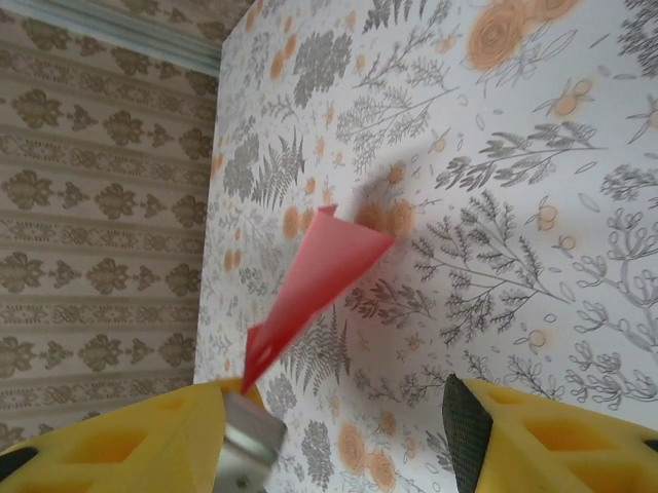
how far ahead of the gripper tips is the plane at 313,283 along its axis
[A] 406 mm
[B] 191 mm
[C] 90 mm
[D] 42 mm
Answer:
B
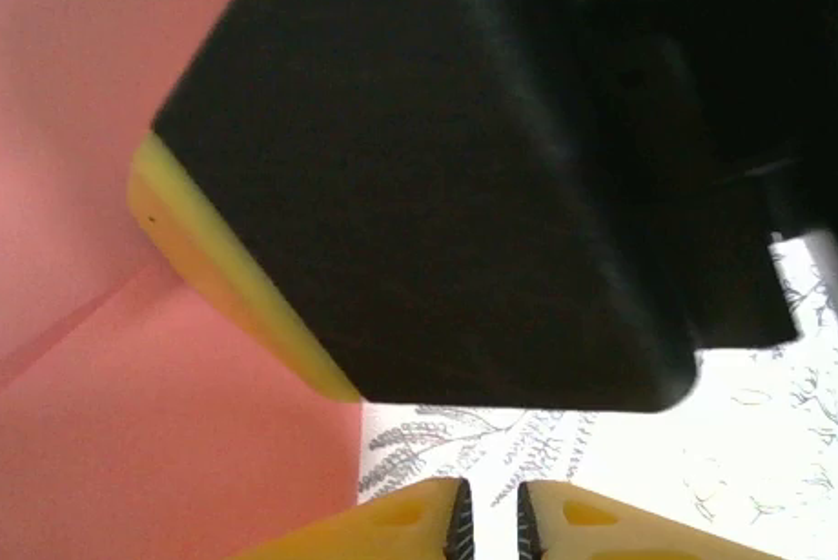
how far ahead of the gripper tips is the sheet at 39,177 along its axis
I need it in mm.
Answer:
18 mm
